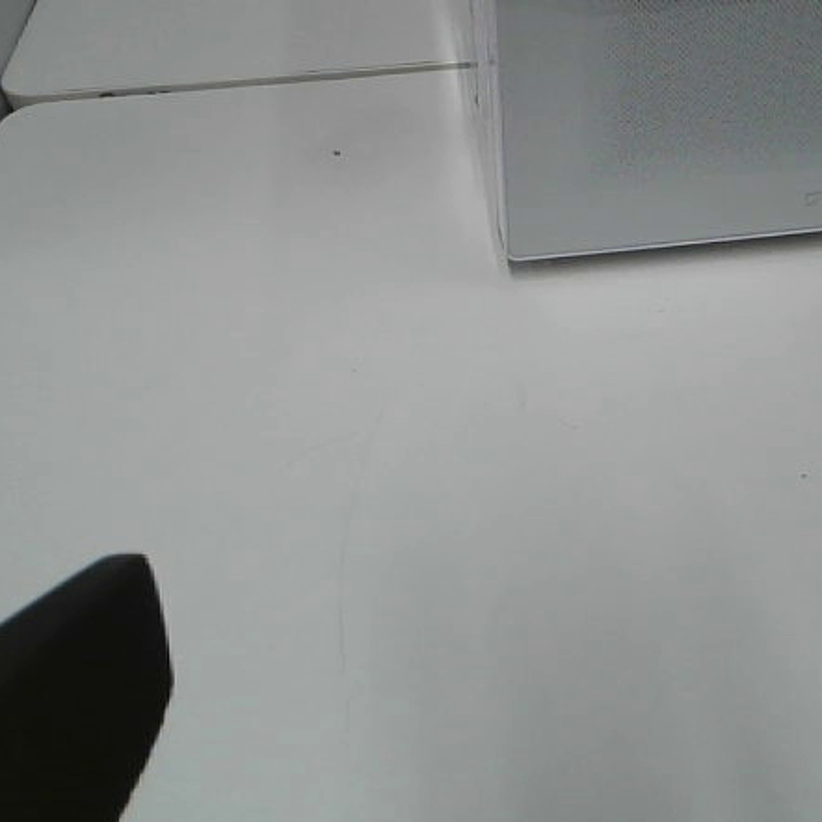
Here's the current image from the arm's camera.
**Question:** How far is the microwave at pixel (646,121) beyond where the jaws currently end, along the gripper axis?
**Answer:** 38.8 centimeters

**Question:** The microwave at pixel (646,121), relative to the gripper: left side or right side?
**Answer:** right

